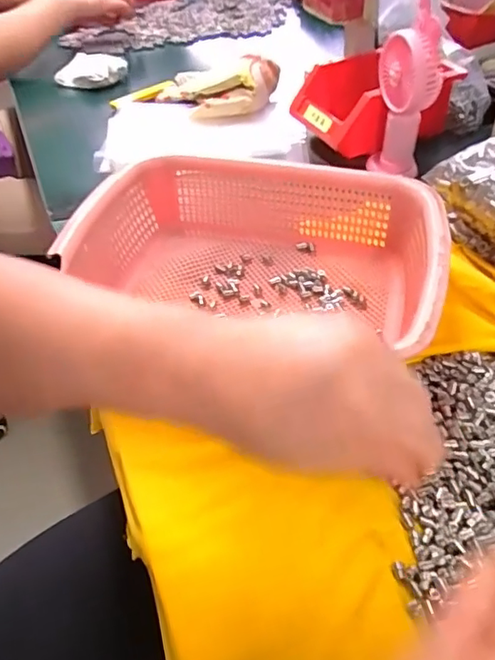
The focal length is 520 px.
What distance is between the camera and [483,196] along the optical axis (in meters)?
0.44

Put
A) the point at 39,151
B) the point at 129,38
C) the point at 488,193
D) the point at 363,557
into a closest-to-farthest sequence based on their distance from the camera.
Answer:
the point at 363,557, the point at 488,193, the point at 39,151, the point at 129,38

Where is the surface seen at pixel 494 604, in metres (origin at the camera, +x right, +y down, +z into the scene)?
(0.085, 0.094, 0.166)

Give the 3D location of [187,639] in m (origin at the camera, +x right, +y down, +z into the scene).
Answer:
(-0.032, 0.174, 0.281)

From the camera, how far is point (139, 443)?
0.37 m

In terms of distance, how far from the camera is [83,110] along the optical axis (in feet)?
2.93

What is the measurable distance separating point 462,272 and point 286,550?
29.4cm

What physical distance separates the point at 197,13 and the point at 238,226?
0.85 metres

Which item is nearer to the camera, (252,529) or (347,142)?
(252,529)

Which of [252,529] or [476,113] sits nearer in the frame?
[252,529]

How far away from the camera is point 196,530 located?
329mm

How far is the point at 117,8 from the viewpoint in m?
1.01

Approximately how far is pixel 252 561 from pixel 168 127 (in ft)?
2.05

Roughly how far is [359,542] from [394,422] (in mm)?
154

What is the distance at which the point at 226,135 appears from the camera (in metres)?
0.76

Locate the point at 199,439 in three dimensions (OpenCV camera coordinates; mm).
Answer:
(-33, 80, 368)

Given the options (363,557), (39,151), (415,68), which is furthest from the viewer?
(39,151)

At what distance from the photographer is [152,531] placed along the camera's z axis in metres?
0.33

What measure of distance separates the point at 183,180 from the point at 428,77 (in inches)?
10.70

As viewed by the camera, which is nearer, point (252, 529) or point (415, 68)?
point (252, 529)

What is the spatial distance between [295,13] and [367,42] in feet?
1.71

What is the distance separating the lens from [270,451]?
21.7cm

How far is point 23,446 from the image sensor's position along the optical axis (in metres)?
1.29
